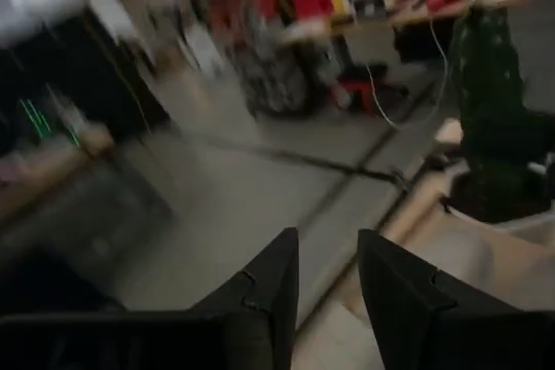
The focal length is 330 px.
**Question:** The gripper tips — how far from the green plant near (x=509, y=133)?
A) 222 millimeters B) 319 millimeters
**Answer:** B) 319 millimeters

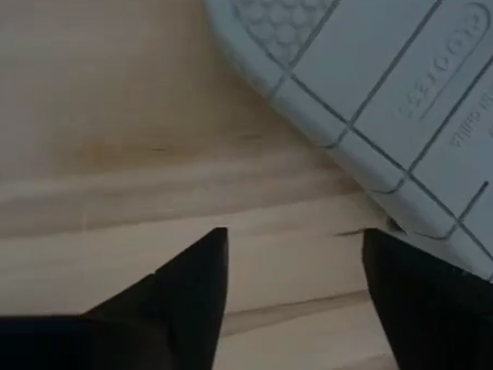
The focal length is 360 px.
**Question:** The gripper tips — how far from the light grey slide near (x=440, y=79)?
A) 143 millimeters B) 72 millimeters
**Answer:** B) 72 millimeters

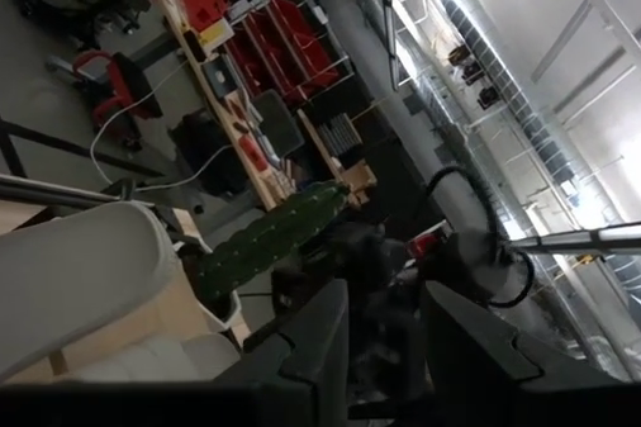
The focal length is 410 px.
**Question:** The gripper tips — how far from the light grey slide near (x=44, y=281)?
A) 251 millimeters B) 375 millimeters
**Answer:** A) 251 millimeters

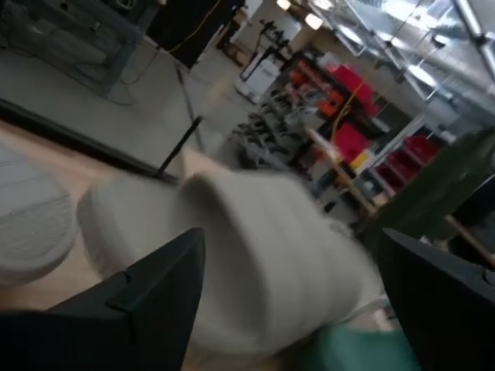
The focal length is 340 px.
**Question:** The gripper tips — how far from the light grey slide near (x=3, y=228)?
A) 107 millimeters B) 214 millimeters
**Answer:** B) 214 millimeters

